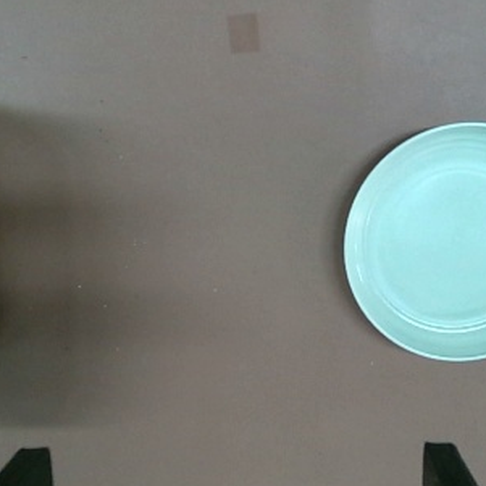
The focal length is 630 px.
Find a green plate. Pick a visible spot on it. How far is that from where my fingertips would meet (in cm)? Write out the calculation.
Where the fingertips would meet: at (242, 459), depth: about 16.4 cm
Green plate: at (464, 233), depth: about 52.3 cm
Ahead = object depth - fingertip depth = 52.3 - 16.4 = 35.9 cm
Right of the fingertips: about 16.3 cm
Down from the fingertips: about -5.4 cm
Distance = sqrt(ahead^2 + right^2 + down^2) = sqrt(35.9^2 + 16.3^2 + (-5.4)^2) = 39.8 cm
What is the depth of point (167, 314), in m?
0.537
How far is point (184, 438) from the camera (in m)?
0.556
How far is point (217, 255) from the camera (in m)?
0.529
